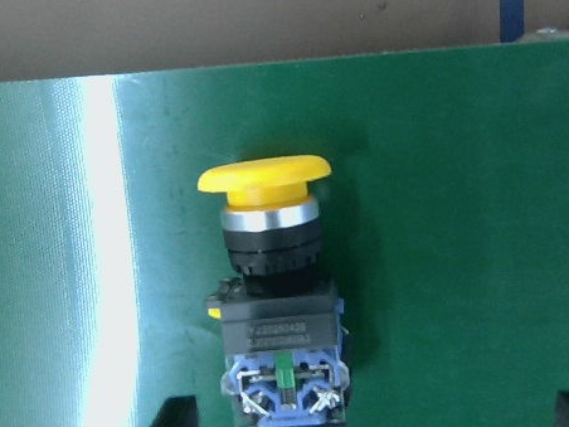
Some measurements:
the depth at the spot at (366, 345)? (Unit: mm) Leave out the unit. 196
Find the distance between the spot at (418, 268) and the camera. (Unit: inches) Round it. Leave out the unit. 8
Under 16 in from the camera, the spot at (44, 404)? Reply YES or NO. YES
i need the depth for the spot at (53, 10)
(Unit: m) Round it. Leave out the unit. 0.27
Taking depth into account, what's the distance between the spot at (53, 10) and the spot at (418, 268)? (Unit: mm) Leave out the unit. 202
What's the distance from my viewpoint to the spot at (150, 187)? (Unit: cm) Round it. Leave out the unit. 20
